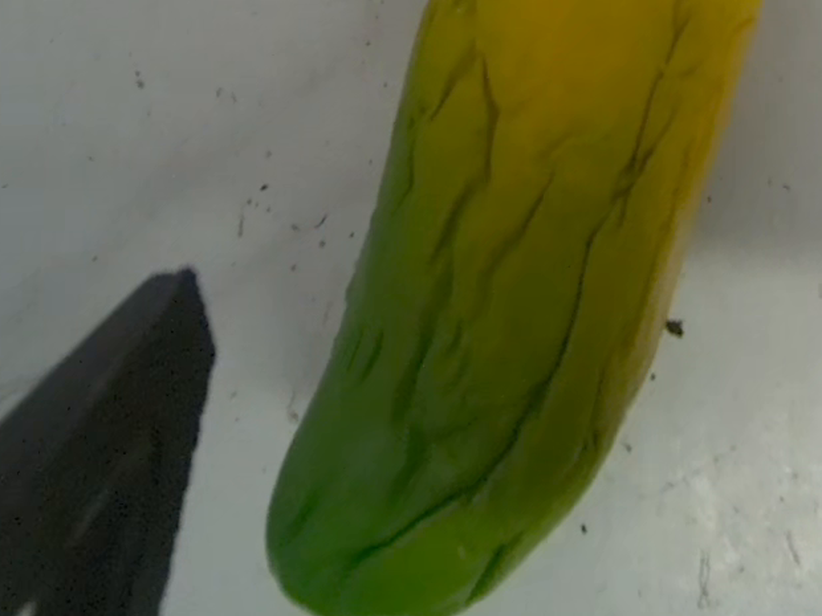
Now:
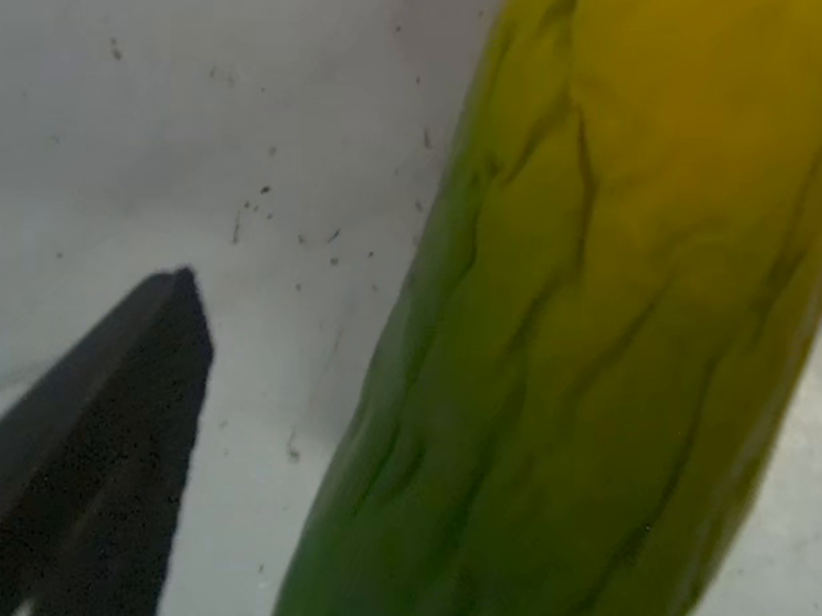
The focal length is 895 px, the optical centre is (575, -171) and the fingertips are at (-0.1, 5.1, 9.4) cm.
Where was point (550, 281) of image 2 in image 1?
[466, 187]
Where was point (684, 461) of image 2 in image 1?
[574, 319]
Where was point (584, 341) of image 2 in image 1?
[492, 229]
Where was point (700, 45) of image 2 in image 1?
out of view
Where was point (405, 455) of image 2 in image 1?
[368, 348]
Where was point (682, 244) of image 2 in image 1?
[559, 146]
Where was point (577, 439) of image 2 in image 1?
[492, 307]
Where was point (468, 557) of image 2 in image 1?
[417, 415]
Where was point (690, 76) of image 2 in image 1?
[559, 22]
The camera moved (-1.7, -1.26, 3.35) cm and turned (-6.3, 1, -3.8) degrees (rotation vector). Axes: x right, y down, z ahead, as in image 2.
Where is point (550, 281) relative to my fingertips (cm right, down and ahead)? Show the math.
Match in image 1: (466, 187)
Lens distortion: small
With the camera's turn undone = (466, 187) rotated by (6.3, -1, 3.8) degrees = (435, 70)
Parallax in y = 70 - 281 = -211 px
Pixels from centre = 70 - (-171) = 241 px
Depth = (focal length * move down - pixels from centre * move ahead) / parallax = (895 * (-1.26) - 241 * 3.35) / (-211) = (-1127.7 - 807.35) / (-211) = -1935.05 / (-211) = 9.2 cm
Right of the camera: about -0.3 cm
Down from the camera: about 4.3 cm
From the fingertips = (right, down, depth) - fingertips = (-0.3, 4.3, 9.2) - (-0.1, 5.1, 9.4) = (-0.2, -0.8, -0.2) cm
Between the fingers? yes
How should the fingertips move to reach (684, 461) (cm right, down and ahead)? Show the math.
Match in image 1: (574, 319)
Lens distortion: small
With the camera's turn undone = (574, 319) rotated by (6.3, -1, 3.8) degrees = (531, 197)
Parallax in y = 197 - 461 = -264 px
Pixels from centre = 197 - (-171) = 368 px
Depth = (focal length * move down - pixels from centre * move ahead) / parallax = (895 * (-1.26) - 368 * 3.35) / (-264) = (-1127.7 - 1232.8) / (-264) = -2360.5 / (-264) = 8.9 cm
Right of the camera: about 1.1 cm
Down from the camera: about 5.9 cm
From the fingertips = (right, down, depth) - fingertips = (1.1, 5.9, 8.9) - (-0.1, 5.1, 9.4) = (1.2, 0.8, -0.5) cm
Between the fingers? yes
